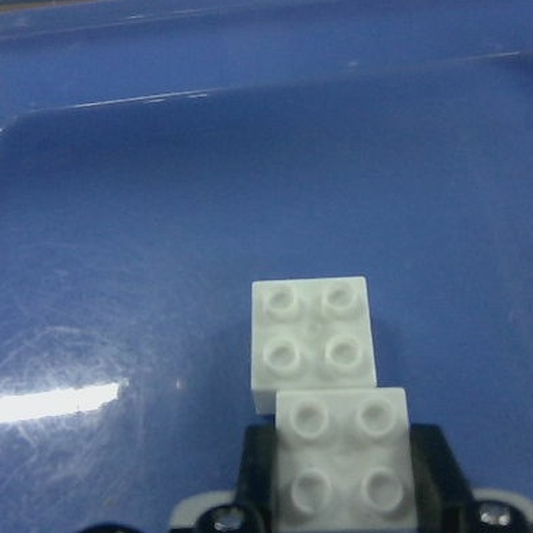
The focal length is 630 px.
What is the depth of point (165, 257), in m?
0.204
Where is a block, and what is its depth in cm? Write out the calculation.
Pixel: (310, 324)
Edge pixels: (252, 348), (372, 336)
Span in the image = √((372 - 252)² + (348 - 336)²) = 121 px
Physical span ≈ 3.2 cm
Depth = focal length · physical span / span in the image = 630 · 3.2 / 121 = 16.7 cm
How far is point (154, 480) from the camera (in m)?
0.165
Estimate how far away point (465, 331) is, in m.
0.186
